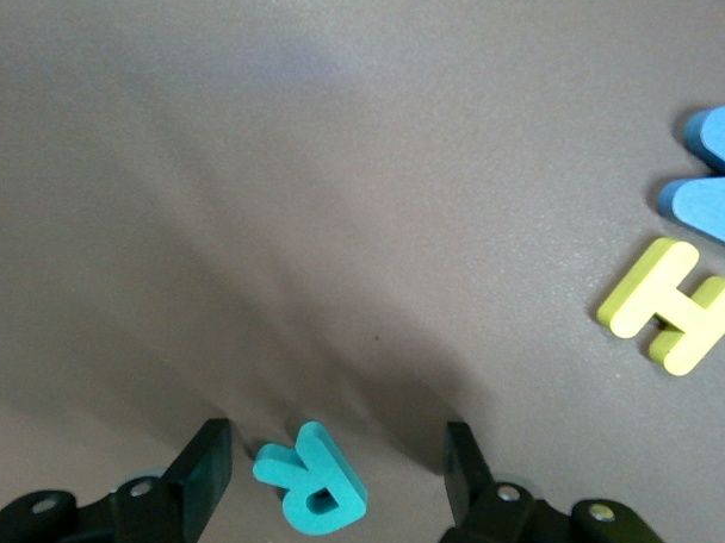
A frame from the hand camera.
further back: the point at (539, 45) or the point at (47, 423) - the point at (47, 423)
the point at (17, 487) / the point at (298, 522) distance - 97 mm
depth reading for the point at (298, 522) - 144 mm
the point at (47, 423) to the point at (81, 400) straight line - 15 mm
